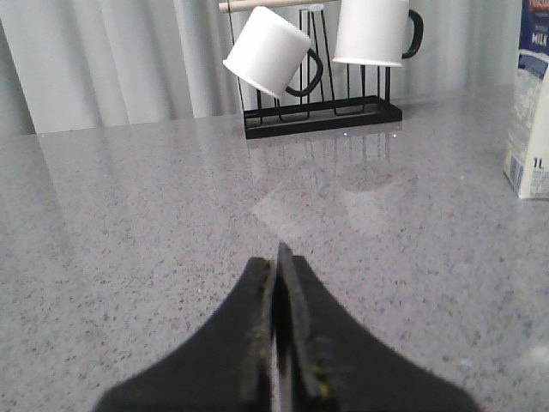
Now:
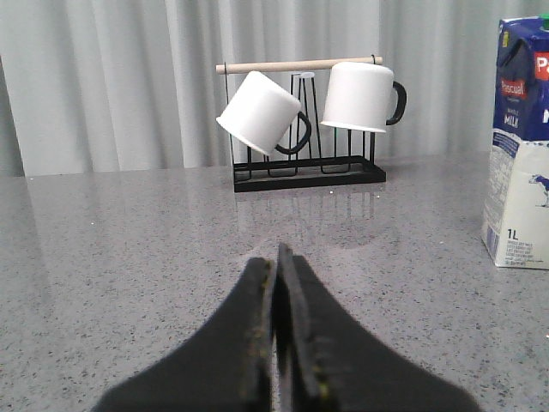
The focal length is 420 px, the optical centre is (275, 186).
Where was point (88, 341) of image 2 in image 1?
[108, 286]
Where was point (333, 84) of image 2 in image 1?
[344, 17]
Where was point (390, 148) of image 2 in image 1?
[406, 86]
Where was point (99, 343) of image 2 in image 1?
[118, 288]
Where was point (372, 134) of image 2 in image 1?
[387, 69]
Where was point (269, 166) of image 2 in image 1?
[281, 112]
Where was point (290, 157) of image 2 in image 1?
[301, 100]
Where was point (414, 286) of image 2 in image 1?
[434, 221]
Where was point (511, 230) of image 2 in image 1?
[537, 159]
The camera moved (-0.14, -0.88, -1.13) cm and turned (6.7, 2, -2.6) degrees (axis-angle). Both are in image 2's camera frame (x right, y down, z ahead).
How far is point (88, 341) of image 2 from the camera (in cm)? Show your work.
In image 1: (108, 286)
Lens distortion: small
With the camera's turn undone = (108, 286) rotated by (-6.7, -2, 2.6) degrees = (79, 333)
Parallax in x = 79 - 88 = -9 px, too small to triangulate
Depth ≈ 29.0 cm
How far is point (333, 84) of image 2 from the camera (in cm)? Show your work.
In image 1: (344, 17)
Lens distortion: small
With the camera's turn undone = (344, 17) rotated by (-6.7, -2, 2.6) degrees = (333, 75)
Parallax in y = 75 - 84 = -9 px, too small to triangulate
Depth ≈ 57.6 cm
